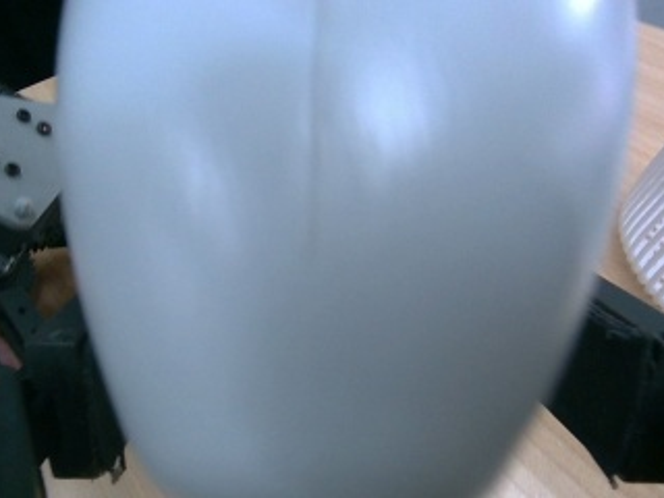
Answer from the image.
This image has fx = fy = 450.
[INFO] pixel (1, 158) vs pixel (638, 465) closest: pixel (638, 465)
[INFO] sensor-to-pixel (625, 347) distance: 2.8 inches
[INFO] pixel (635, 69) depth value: 14.7 inches
